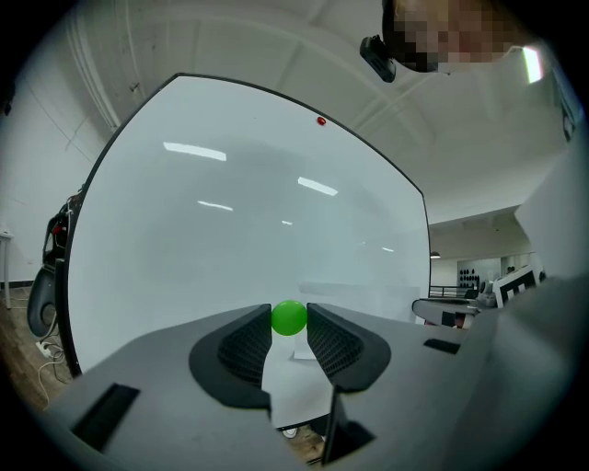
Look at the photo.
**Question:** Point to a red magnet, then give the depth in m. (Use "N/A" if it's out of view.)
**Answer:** (319, 120), 0.333m

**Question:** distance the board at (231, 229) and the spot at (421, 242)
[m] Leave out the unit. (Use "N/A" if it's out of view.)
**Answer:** 0.710

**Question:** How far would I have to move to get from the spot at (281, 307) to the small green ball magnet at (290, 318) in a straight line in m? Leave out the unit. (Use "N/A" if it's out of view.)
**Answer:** 0.012

